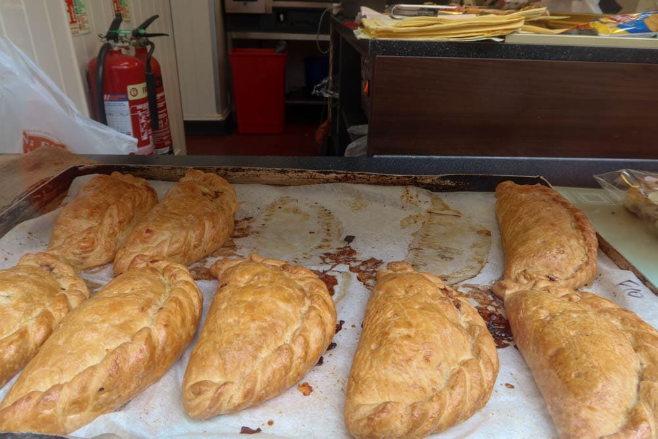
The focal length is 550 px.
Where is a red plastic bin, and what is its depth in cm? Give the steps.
Location: (259, 90)
Endpoints: (256, 49), (262, 133)
Size in pixels = √((262 - 256)² + (133 - 49)²) = 84 px
Real size ≈ 63.2 cm
Depth = focal length × real size / size in pixels = 550 × 63.2 / 84 = 413.8 cm
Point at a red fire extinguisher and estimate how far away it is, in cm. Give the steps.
Location: (122, 90)
Endpoints: (110, 25), (140, 153)
Size in pixels = √((140 - 110)² + (153 - 25)²) = 131 px
Real size ≈ 43.7 cm
Depth = focal length × real size / size in pixels = 550 × 43.7 / 131 = 183.5 cm
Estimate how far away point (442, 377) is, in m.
0.925
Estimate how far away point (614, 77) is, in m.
1.395
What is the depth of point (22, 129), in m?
1.429
